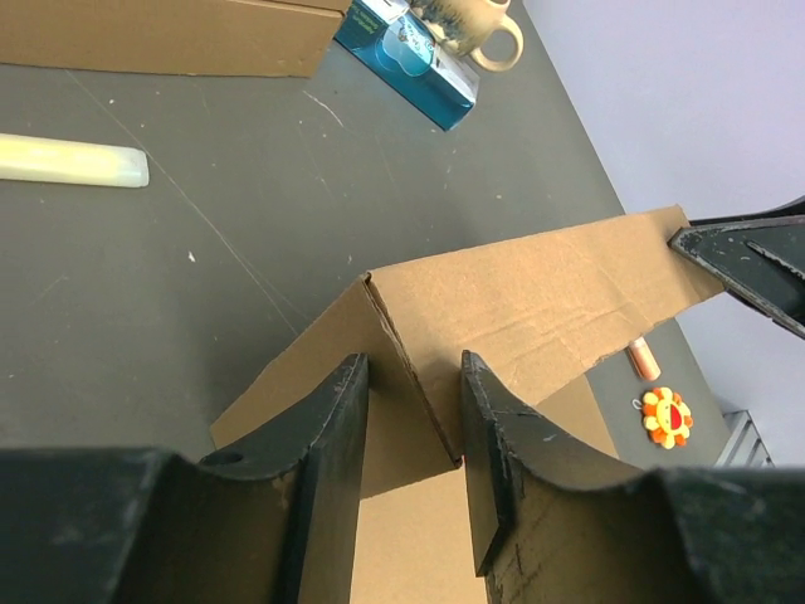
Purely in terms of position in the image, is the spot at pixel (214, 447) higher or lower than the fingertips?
The spot at pixel (214, 447) is lower in the image.
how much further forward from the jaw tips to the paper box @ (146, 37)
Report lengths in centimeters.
Around 22.7 cm forward.
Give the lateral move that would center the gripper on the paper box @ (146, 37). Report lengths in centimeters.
Around 16.1 cm left.
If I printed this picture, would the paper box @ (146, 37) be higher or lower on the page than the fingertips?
The paper box @ (146, 37) is higher in the picture.
